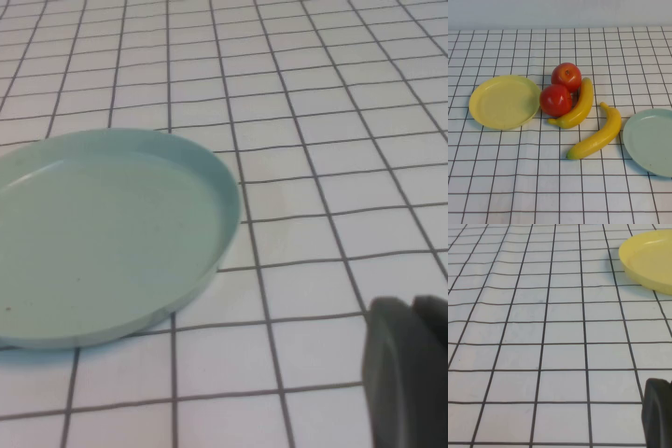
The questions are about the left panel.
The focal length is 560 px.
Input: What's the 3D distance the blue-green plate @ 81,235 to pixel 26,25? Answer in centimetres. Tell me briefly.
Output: About 40.3 cm, straight-line.
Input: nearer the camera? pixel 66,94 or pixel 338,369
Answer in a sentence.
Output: That's pixel 338,369.
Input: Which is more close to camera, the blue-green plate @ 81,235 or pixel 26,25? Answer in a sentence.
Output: The blue-green plate @ 81,235 is the nearer one.
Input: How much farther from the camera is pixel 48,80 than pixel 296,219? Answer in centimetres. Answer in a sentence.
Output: It's 17.8 cm farther away.
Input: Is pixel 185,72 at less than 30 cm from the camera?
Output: Nope.
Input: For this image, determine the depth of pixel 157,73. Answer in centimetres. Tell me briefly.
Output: About 52.5 cm from the camera.
